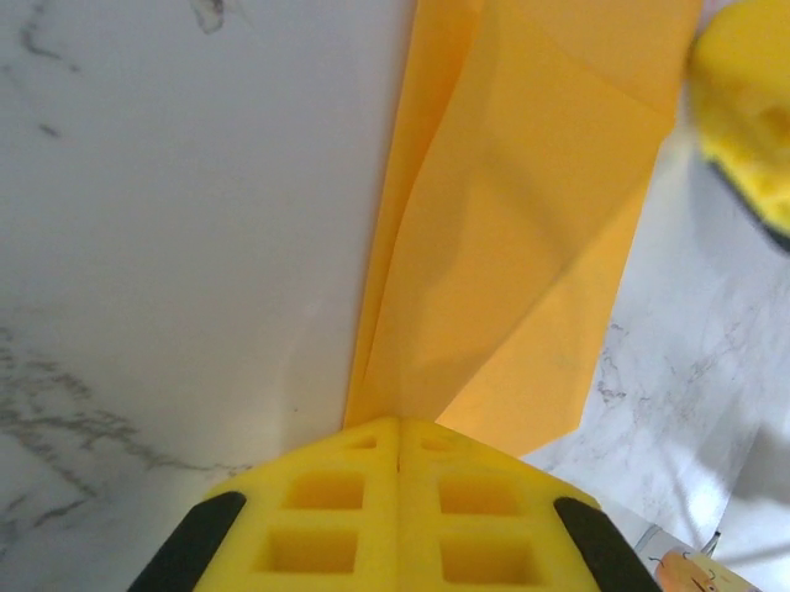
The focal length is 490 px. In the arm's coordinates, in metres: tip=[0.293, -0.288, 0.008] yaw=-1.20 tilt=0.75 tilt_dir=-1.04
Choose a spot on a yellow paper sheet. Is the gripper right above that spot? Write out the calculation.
Yellow paper sheet: pixel (533, 122)
Where the gripper would land: (398, 444)
Gap right in the picture ≈ 0.033 m
Gap up in the picture ≈ 0.058 m
Picture right, in the arm's axes = (cos(yaw), sin(yaw)) = (cos(-1.20), sin(-1.20)) = (0.362, -0.932)
Picture up, in the arm's axes = (-sin(yaw), cos(yaw)) = (0.932, 0.362)
Move = gap right × picture right + gap up × picture up = 0.033 × (0.362, -0.932) + 0.058 × (0.932, 0.362) = (0.066, -0.010) m
New position = tip + move = (0.293, -0.288) + (0.066, -0.010) = (0.359, -0.298) m
Distance to move = √(0.066² + (-0.010)²) = 0.067 m
Lined up (within 0.02 m)? 0.067 ≥ 0.02, so no
